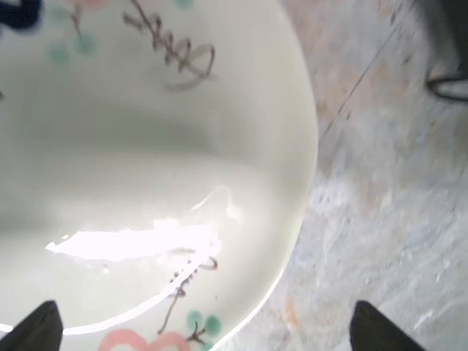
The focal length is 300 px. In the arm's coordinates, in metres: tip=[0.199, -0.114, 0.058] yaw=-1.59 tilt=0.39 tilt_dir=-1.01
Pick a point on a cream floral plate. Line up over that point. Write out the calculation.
Cream floral plate: pixel (60, 122)
Going straight down, the gripper lands at: (165, 228)
Error right in the picture ≈ -0.039 m
Error up in the picture ≈ 0.050 m
Picture right, in the arm's axes = (cos(yaw), sin(yaw)) = (cos(-1.59), sin(-1.59)) = (-0.019, -1.000)
Picture up, in the arm's axes = (-sin(yaw), cos(yaw)) = (1.000, -0.019)
Move = error right × picture right + error up × picture up = -0.039 × (-0.019, -1.000) + 0.050 × (1.000, -0.019) = (0.051, 0.038) m
Target = tip + move = (0.199, -0.114) + (0.051, 0.038) = (0.250, -0.076) m
Length of the move = √(0.051² + 0.038²) = 0.064 m
Lined up before moving (within 0.02 m)? 0.064 ≥ 0.02, so no
